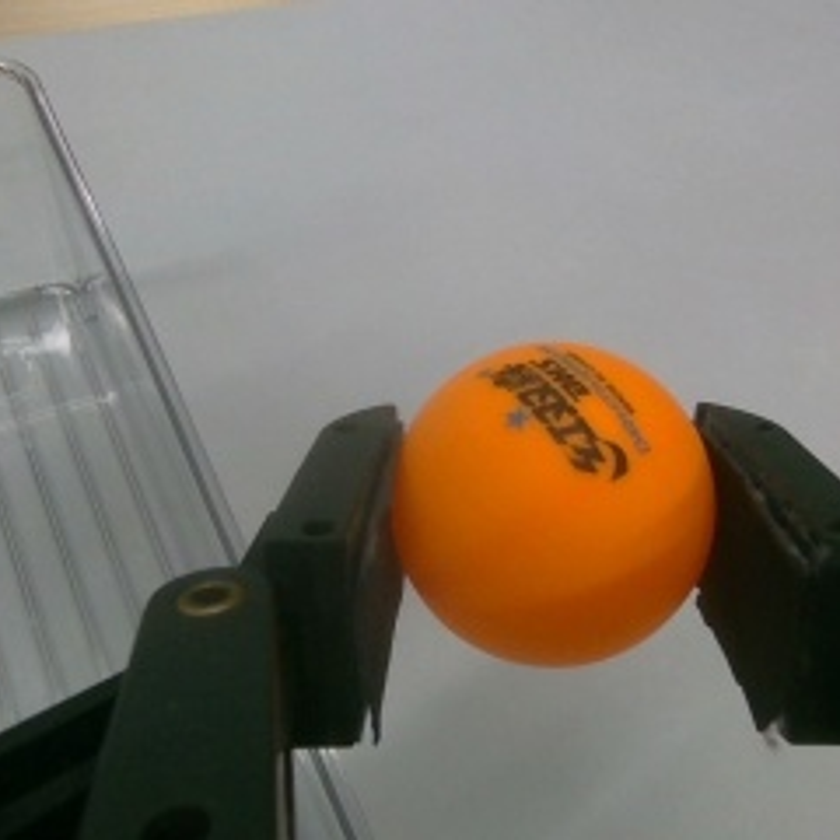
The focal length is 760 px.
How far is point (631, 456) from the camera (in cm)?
7.1
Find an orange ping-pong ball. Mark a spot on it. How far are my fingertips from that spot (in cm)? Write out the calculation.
Where the fingertips would meet: pixel (537, 470), depth: about 11.4 cm
Orange ping-pong ball: pixel (551, 509), depth: about 6.9 cm
Ahead = object depth - fingertip depth = 6.9 - 11.4 = -4.5 cm
Right of the fingertips: about -0.3 cm
Down from the fingertips: about 0.1 cm
Straight-line distance = sqrt(ahead^2 + right^2 + down^2) = sqrt((-4.5)^2 + (-0.3)^2 + 0.1^2) = 4.5 cm
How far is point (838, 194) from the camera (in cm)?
34.3
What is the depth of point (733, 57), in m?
0.383
